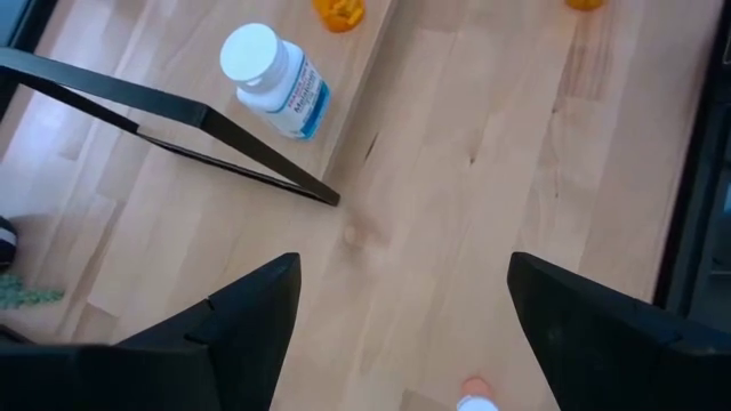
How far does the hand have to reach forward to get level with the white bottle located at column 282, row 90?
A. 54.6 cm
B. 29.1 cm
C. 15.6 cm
C
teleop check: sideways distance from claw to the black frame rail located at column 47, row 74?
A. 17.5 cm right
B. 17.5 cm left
B
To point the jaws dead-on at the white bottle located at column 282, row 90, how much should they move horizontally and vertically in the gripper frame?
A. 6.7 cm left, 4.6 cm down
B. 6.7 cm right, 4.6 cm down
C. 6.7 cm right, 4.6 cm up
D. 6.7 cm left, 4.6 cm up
D
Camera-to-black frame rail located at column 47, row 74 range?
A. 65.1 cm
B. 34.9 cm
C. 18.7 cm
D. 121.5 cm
C
